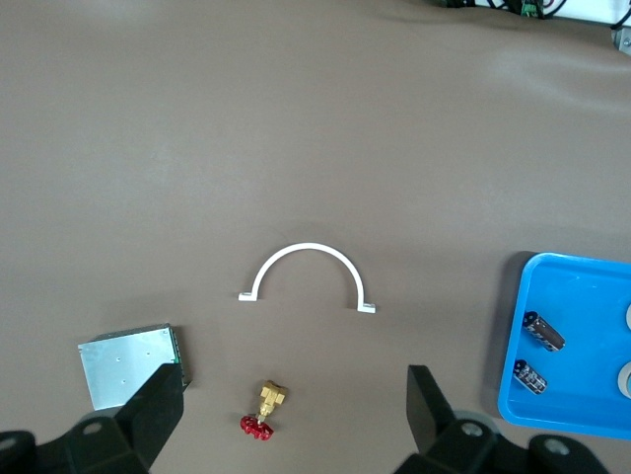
**you're the gripper. is the white curved plastic hook located at <244, 296> less than 19 cm from your fingertips? Write 1 for yes and 0 for no.**
0

